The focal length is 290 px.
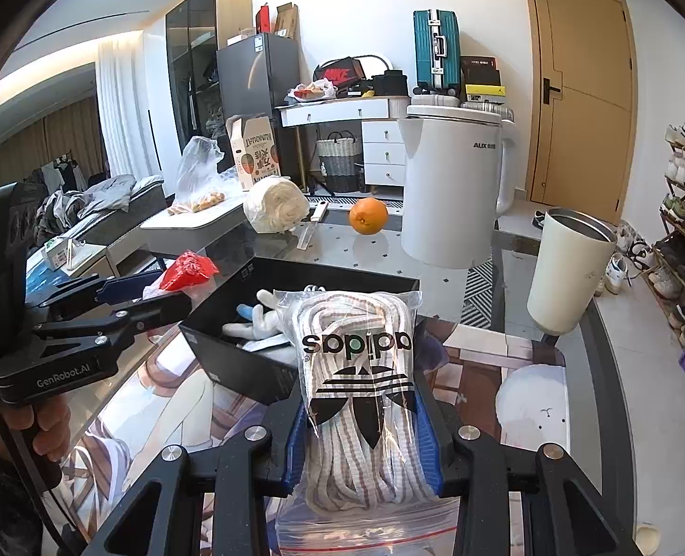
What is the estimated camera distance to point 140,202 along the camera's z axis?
1.506m

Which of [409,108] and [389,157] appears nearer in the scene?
[409,108]

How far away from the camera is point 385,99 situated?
5.300 ft

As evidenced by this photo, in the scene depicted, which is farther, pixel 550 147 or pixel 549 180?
pixel 549 180

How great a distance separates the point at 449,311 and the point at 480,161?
7.49 inches

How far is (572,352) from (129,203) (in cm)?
207.6

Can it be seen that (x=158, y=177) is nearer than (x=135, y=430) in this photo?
No

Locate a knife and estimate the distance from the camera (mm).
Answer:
(313,227), 544 mm

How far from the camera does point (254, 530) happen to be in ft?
0.137

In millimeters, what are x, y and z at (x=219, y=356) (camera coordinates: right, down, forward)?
(-98, 59, 207)

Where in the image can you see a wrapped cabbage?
(275,204)

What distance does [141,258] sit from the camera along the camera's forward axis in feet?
5.310

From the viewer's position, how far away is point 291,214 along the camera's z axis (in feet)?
1.786

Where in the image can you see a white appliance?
(451, 181)

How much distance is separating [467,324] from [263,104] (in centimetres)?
226.8

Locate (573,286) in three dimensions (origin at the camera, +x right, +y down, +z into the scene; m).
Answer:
(0.226, 0.002, 0.217)

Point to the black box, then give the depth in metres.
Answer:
[254, 359], 0.184 metres

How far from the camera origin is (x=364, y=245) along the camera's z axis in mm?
468

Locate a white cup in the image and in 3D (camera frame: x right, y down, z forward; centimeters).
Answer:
(569, 270), at (21.5, -1.4, 21.4)

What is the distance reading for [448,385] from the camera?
227 millimetres

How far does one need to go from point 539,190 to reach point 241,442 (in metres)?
2.536

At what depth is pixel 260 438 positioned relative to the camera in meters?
0.072
